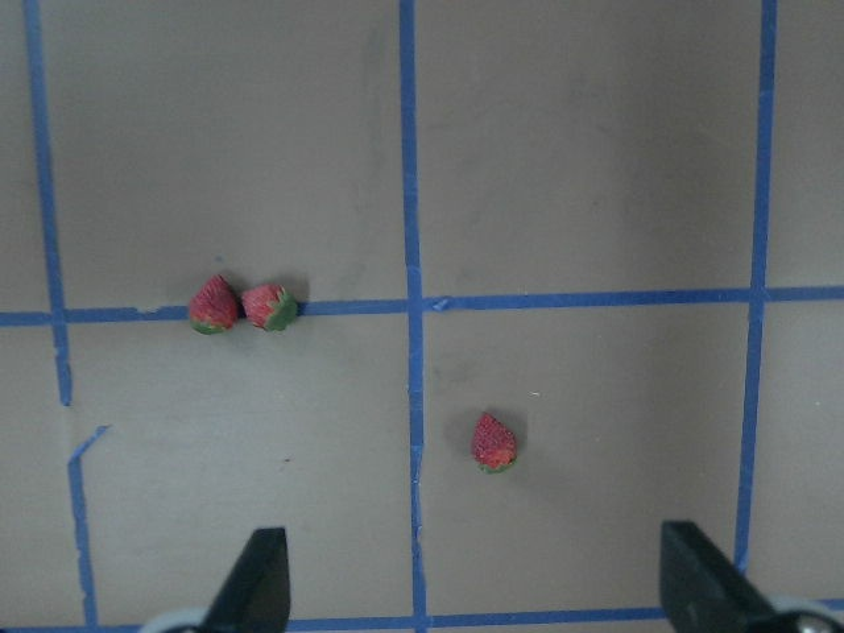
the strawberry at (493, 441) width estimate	3.4 cm
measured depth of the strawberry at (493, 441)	40.9 cm
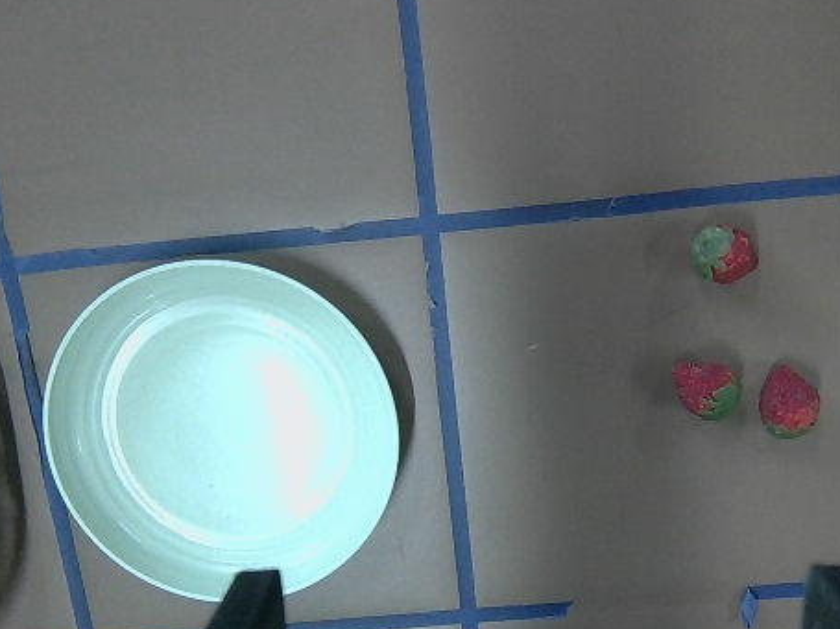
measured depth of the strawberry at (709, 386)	46.3 cm
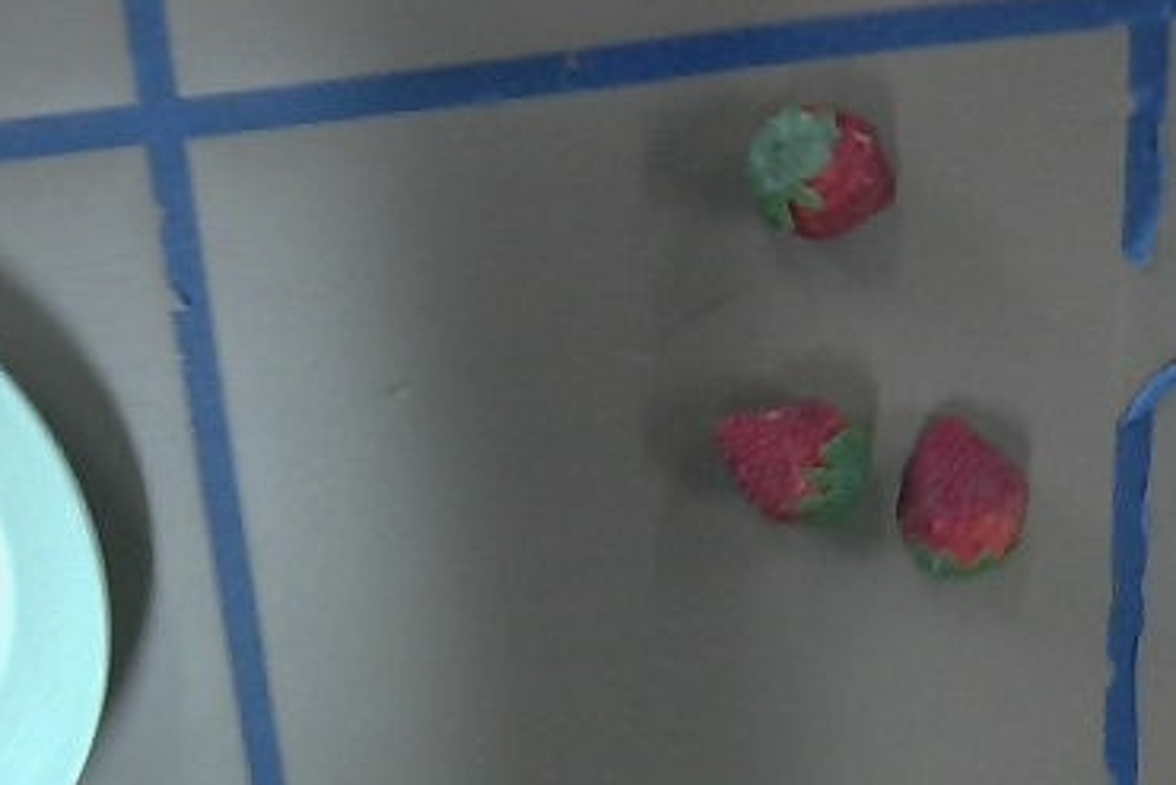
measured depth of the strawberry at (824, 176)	33.6 cm
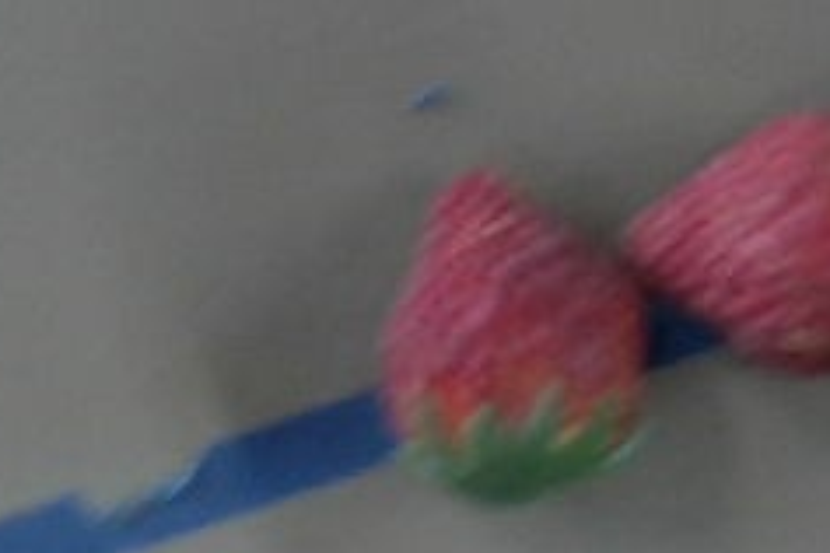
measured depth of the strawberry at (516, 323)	18.0 cm
